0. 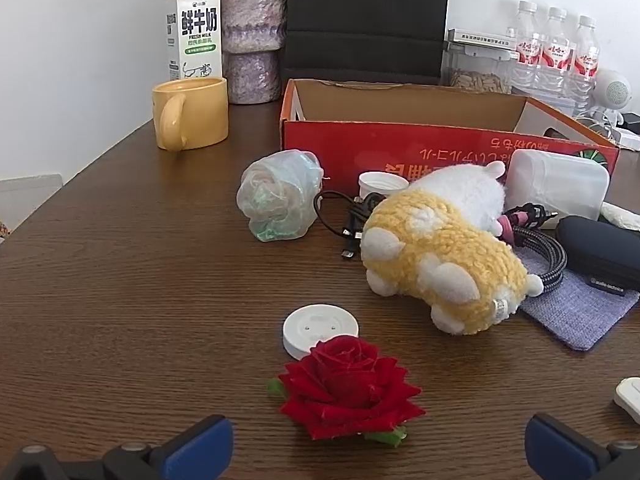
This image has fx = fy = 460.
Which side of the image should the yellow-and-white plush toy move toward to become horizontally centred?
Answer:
Left.
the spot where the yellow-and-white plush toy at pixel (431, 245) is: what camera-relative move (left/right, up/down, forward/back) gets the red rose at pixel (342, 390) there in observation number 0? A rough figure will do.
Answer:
Right 43 millimeters / up 66 millimeters / forward 64 millimeters.
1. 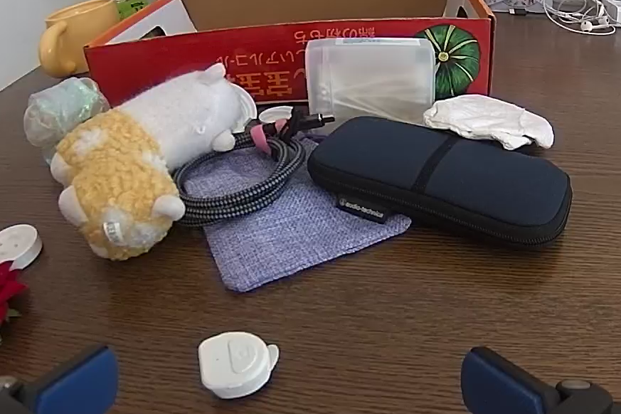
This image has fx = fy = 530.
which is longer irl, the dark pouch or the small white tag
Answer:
The dark pouch.
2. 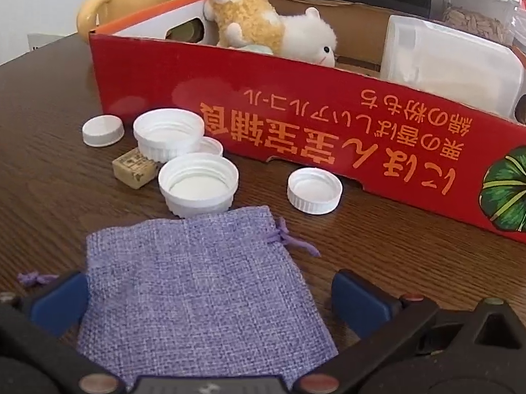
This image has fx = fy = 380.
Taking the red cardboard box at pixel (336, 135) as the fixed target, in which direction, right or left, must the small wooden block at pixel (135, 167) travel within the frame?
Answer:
Right.
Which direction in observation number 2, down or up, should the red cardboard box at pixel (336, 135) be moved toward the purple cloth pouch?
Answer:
Down.
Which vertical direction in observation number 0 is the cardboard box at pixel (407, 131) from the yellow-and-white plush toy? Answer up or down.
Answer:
Up.
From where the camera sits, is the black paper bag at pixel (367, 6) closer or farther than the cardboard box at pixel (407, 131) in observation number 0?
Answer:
Farther.
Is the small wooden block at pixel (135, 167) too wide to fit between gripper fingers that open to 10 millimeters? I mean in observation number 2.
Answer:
Yep.
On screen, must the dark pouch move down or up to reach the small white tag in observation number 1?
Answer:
Down.
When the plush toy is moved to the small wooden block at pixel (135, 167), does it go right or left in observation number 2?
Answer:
Left.
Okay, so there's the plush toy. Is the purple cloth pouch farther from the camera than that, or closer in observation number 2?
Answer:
Closer.
